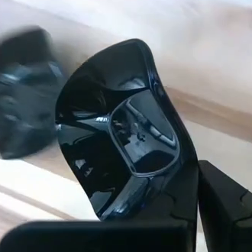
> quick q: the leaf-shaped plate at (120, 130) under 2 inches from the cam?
no
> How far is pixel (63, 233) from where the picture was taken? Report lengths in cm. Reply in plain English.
The camera is separated from pixel (63, 233) by 3.8 centimeters.
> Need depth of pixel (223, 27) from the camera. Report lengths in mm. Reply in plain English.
In camera coordinates, pixel (223, 27) has a depth of 156 millimeters.
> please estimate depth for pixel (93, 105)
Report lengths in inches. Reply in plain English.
In camera coordinates, pixel (93, 105) has a depth of 5.0 inches.
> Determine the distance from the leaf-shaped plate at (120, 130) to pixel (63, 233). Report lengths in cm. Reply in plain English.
Straight-line distance, the leaf-shaped plate at (120, 130) to pixel (63, 233): 8.6 centimeters.
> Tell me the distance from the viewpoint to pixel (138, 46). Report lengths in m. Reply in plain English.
The camera is separated from pixel (138, 46) by 0.117 meters.
